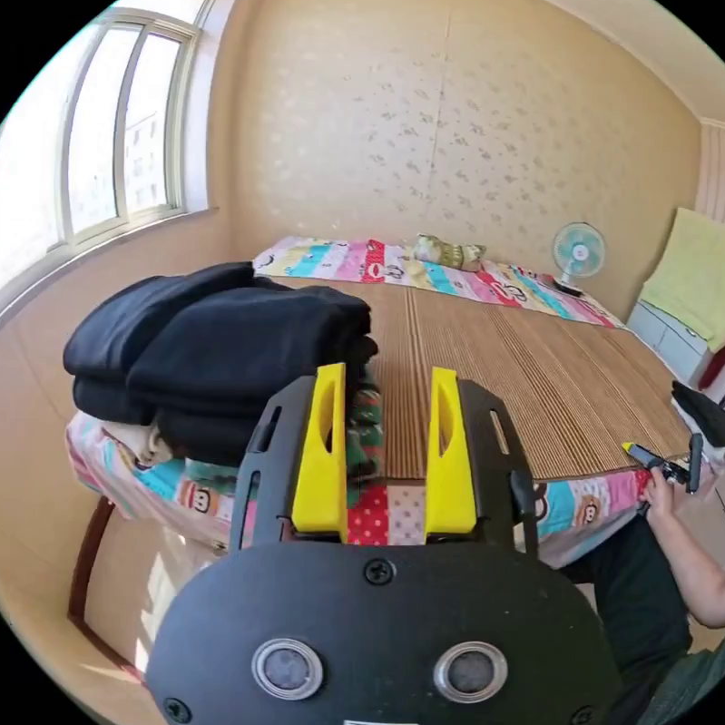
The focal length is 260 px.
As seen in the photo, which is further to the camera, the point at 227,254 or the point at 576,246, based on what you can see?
the point at 227,254

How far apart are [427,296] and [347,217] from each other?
1.143m

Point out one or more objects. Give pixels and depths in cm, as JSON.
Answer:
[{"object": "fan", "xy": [578, 252], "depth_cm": 135.4}, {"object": "colourful sheet", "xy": [578, 501], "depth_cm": 34.9}, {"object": "bamboo mat", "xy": [532, 364], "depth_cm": 74.8}, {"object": "small cushion", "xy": [446, 250], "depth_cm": 162.0}]

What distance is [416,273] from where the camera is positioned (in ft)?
4.509

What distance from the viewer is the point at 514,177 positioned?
1448 millimetres

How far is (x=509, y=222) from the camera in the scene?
1658mm

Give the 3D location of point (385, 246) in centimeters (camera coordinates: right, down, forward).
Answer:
(15.5, -86.7, 180.4)

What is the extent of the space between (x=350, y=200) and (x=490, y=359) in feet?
5.399

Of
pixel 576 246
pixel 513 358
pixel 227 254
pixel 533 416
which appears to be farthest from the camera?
pixel 227 254

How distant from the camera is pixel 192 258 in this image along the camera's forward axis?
1.494 meters

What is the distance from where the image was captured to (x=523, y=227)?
5.421 feet

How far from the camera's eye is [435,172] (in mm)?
1544

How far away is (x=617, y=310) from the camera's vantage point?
1.829 m

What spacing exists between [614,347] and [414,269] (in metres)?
1.205

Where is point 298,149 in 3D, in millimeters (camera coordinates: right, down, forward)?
(-516, -1588, 1518)

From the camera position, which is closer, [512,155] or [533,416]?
[533,416]

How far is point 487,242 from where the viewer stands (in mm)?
1781

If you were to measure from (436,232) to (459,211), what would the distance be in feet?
0.807
